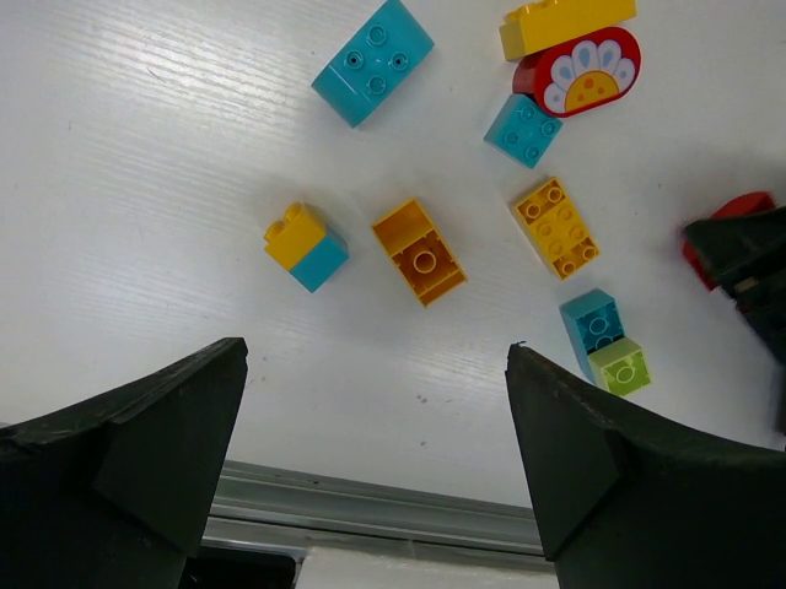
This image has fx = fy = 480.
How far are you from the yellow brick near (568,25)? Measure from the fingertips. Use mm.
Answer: Something like 217 mm.
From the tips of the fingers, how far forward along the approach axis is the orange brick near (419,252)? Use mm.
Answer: That'd be 115 mm.
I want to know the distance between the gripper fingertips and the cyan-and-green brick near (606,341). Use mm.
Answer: About 247 mm straight-line.
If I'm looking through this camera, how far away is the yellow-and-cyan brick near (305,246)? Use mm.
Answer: Estimated at 277 mm.
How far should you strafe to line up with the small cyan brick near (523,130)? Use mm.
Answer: 81 mm right, approximately.
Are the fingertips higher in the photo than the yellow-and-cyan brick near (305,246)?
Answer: No.
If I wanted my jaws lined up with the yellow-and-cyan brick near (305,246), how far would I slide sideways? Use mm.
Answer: It comes to 45 mm left.
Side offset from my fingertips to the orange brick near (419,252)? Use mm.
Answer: About 20 mm right, I think.
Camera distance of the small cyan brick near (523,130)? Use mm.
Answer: The depth is 282 mm.
